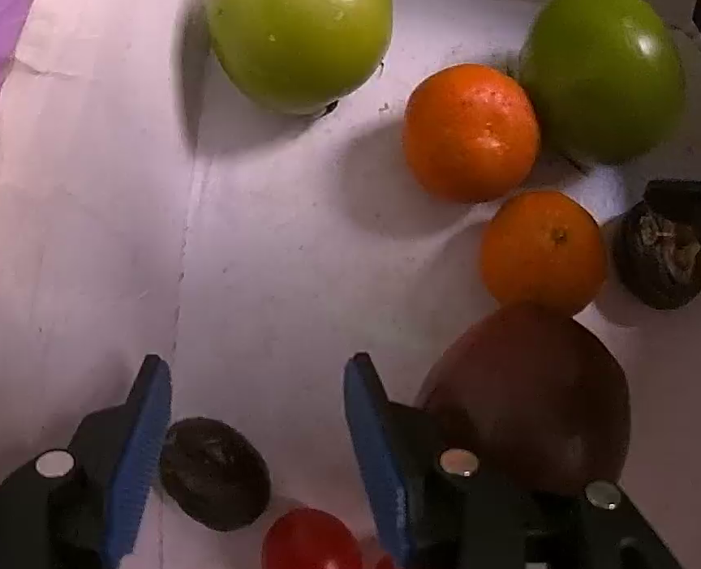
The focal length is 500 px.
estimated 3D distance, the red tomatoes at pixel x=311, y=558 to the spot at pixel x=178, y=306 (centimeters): 9.5
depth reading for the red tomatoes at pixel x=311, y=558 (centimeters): 13.4
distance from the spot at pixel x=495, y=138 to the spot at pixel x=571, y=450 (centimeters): 8.8
